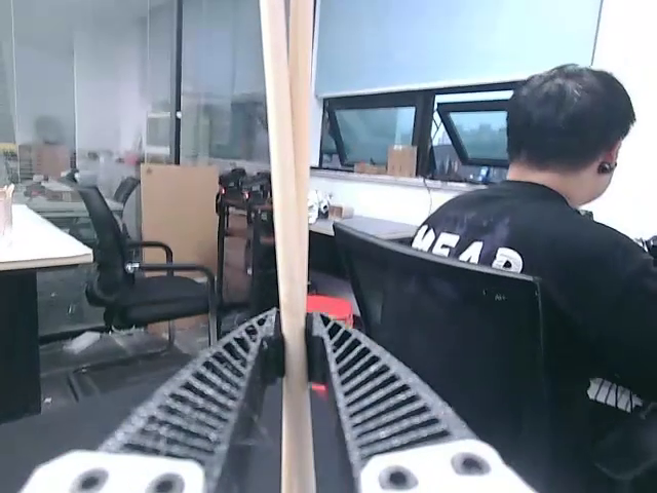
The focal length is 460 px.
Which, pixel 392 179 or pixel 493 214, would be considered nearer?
pixel 493 214

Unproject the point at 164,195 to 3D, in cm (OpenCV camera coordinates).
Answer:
(-71.4, -20.0, 211.3)

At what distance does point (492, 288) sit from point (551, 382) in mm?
153

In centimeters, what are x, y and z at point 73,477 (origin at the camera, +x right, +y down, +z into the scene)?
(-3.9, 3.7, 7.2)

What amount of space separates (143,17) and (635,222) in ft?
8.37

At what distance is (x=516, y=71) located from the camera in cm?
195.4

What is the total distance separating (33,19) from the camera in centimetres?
225.0

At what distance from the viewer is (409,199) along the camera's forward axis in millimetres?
2359

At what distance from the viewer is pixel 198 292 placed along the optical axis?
167.5cm

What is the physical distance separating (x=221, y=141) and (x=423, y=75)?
1266 mm

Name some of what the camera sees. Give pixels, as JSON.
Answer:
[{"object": "chopsticks", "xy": [288, 185]}]

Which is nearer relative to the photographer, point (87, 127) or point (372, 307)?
point (372, 307)

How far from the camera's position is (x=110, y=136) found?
2527 mm

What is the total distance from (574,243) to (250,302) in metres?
1.53

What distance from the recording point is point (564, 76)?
2.370ft

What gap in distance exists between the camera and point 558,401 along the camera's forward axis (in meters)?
0.66

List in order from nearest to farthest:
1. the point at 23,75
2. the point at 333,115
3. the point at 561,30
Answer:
1. the point at 561,30
2. the point at 23,75
3. the point at 333,115

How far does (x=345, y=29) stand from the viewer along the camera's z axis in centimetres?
267.3
